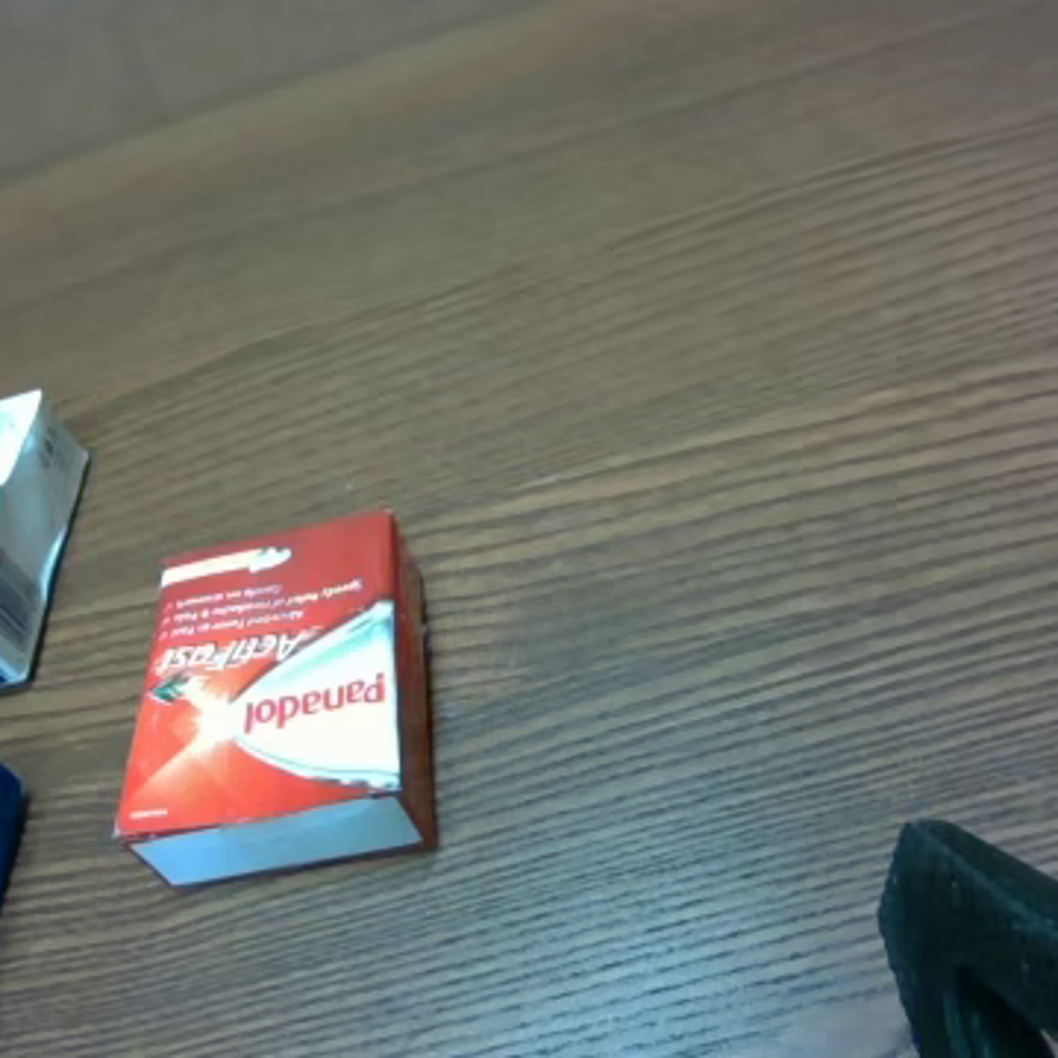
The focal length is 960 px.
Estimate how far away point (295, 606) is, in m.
0.25
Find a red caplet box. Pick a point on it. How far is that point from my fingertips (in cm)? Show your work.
Where the fingertips would meet: pixel (415, 875), depth ≈ 9.5 cm
Red caplet box: pixel (280, 765), depth ≈ 21.9 cm
Ahead = object depth - fingertip depth = 21.9 - 9.5 = 12.4 cm
Right of the fingertips ≈ -3.1 cm
Down from the fingertips ≈ 2.0 cm
Total distance = √(ahead² + right² + down²) = √(12.4² + (-3.1)² + 2.0²) = 12.9 cm
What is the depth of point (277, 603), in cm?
25.1
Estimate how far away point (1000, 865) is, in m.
0.08
